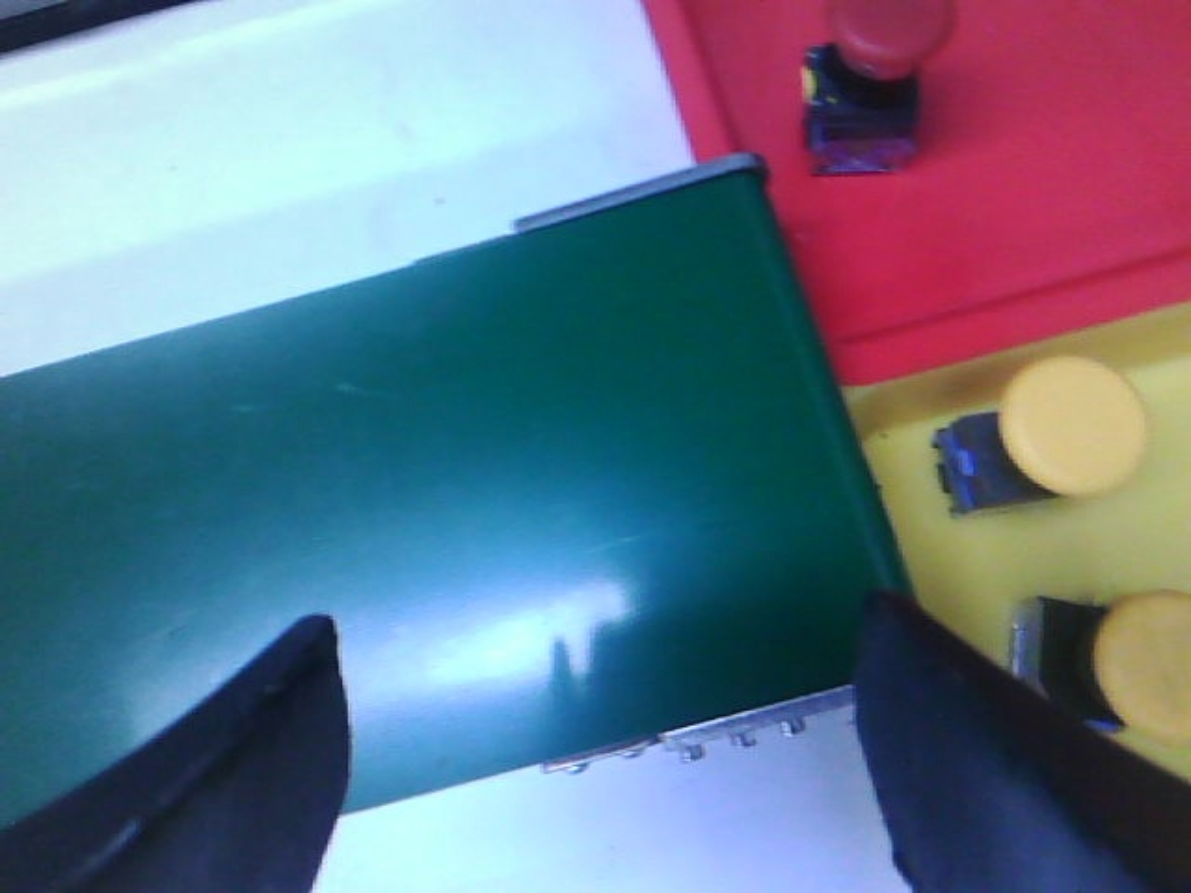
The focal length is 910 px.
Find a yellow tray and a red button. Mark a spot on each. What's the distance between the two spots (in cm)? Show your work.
Yellow tray: pixel (1113, 544), depth ≈ 31.2 cm
Red button: pixel (886, 38), depth ≈ 27.4 cm
Gap across the image ≈ 17.9 cm
Depth gap = 31.2 - 27.4 = 3.8 cm
Straight-line distance = √(gap across the image² + depth gap²) = √(17.9² + 3.8²) = 18.3 cm
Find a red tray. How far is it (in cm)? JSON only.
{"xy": [1035, 222], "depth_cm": 33.7}
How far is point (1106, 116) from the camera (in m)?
0.34
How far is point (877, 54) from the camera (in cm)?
27.5
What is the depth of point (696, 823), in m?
0.30
